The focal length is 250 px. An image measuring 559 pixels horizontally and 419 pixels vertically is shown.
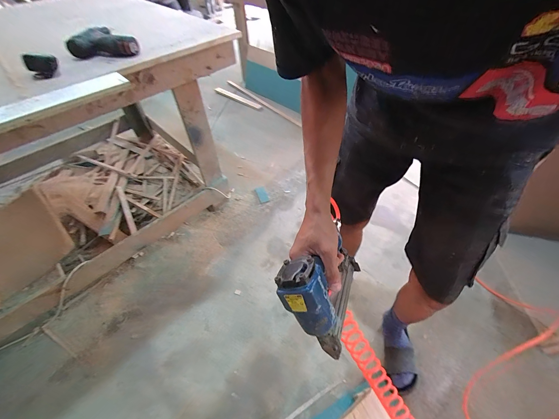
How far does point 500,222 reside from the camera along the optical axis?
44.1 centimetres

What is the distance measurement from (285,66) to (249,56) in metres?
2.089

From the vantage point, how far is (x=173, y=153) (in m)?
1.653

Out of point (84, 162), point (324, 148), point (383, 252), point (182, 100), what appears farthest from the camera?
point (84, 162)

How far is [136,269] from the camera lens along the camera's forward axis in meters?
1.169

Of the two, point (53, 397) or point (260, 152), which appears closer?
point (53, 397)

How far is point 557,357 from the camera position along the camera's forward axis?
881 millimetres

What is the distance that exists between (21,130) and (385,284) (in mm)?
1339

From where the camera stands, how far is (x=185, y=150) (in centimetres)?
157.7

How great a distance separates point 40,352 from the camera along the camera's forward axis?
0.971 meters

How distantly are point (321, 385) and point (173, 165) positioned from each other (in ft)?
4.634

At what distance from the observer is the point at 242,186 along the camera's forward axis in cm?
150.7

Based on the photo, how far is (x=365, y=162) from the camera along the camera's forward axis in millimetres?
576

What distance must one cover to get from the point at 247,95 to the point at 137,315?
5.673ft

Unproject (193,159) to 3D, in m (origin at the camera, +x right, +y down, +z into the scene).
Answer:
(-0.545, -0.315, 1.607)

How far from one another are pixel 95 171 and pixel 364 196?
1593 millimetres

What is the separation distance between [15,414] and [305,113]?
4.485 feet

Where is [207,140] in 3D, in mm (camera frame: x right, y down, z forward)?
(-307, -293, 1083)

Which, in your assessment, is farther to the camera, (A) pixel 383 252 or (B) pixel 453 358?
(A) pixel 383 252

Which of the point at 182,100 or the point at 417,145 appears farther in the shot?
the point at 182,100

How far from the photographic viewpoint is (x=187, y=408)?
0.852 meters

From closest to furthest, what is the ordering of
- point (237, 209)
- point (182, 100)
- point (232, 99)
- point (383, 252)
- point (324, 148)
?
point (324, 148) → point (182, 100) → point (383, 252) → point (237, 209) → point (232, 99)

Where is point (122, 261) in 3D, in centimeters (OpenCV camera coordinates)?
(-70.1, 23.1, 113.3)
